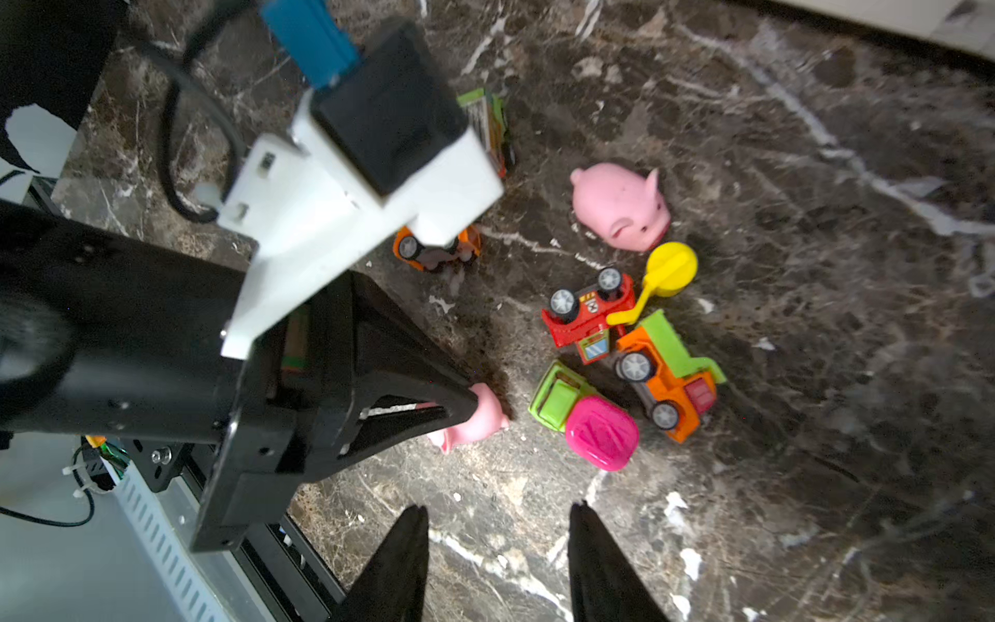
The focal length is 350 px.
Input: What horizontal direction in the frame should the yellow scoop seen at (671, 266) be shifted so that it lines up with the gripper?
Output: Left.
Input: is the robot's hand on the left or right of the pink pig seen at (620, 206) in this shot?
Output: Left.
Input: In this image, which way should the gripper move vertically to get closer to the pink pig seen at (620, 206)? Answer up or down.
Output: Up.
